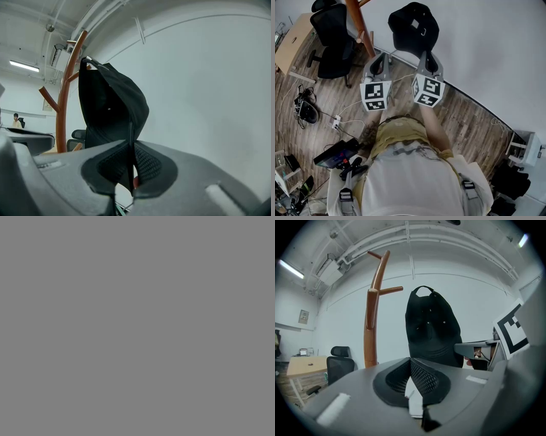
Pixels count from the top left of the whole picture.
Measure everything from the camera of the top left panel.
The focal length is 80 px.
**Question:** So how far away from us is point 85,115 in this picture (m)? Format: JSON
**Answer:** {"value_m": 0.158}

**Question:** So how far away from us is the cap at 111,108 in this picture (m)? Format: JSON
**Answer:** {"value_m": 0.178}

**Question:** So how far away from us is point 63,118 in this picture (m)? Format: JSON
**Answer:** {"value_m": 0.167}

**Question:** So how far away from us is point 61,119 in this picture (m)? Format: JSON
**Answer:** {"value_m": 0.162}

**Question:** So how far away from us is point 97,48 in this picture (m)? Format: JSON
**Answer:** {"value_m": 1.377}

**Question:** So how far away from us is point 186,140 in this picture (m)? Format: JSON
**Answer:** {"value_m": 0.428}

